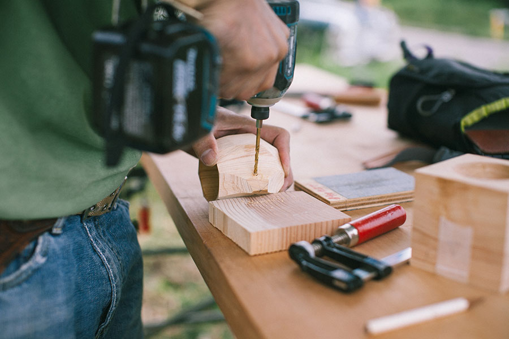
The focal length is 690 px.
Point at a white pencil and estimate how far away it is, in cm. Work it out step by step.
Pixel: (417, 316)
Edges: (366, 328), (471, 302)
Size in pixels = √((471 - 366)² + (328 - 302)²) = 108 px
Real size ≈ 8.0 cm
Depth = focal length · real size / size in pixels = 690 · 8.0 / 108 = 51.1 cm
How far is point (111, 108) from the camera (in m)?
0.505
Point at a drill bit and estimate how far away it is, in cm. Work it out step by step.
Pixel: (257, 144)
Edges: (255, 174), (259, 119)
Size in pixels = √((259 - 255)² + (174 - 119)²) = 55 px
Real size ≈ 5.6 cm
Depth = focal length · real size / size in pixels = 690 · 5.6 / 55 = 70.3 cm
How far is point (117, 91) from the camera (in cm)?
50.0
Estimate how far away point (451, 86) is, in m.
0.912
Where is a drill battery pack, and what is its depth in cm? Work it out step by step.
Pixel: (153, 83)
Edges: (117, 163), (172, 8)
Size in pixels = √((172 - 117)² + (163 - 8)²) = 164 px
Real size ≈ 12.0 cm
Depth = focal length · real size / size in pixels = 690 · 12.0 / 164 = 50.5 cm
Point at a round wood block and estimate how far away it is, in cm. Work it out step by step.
Pixel: (242, 169)
Edges: (200, 178), (280, 161)
Size in pixels = √((280 - 200)² + (178 - 161)²) = 82 px
Real size ≈ 8.2 cm
Depth = focal length · real size / size in pixels = 690 · 8.2 / 82 = 69.0 cm
